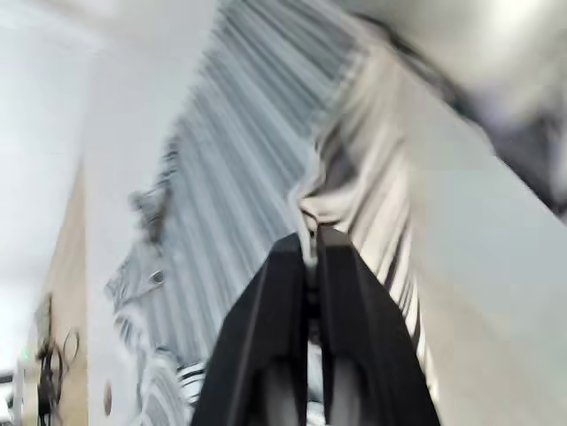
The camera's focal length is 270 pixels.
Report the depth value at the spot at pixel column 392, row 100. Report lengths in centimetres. ~14.3 centimetres
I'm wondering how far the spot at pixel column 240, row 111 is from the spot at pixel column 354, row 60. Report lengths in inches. ~4.4 inches
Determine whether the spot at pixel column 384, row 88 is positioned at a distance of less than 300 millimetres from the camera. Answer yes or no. yes
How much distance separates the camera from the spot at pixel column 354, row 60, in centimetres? ~15.2 centimetres
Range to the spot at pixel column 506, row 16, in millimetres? ~116 millimetres
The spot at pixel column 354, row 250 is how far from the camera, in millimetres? ~75 millimetres
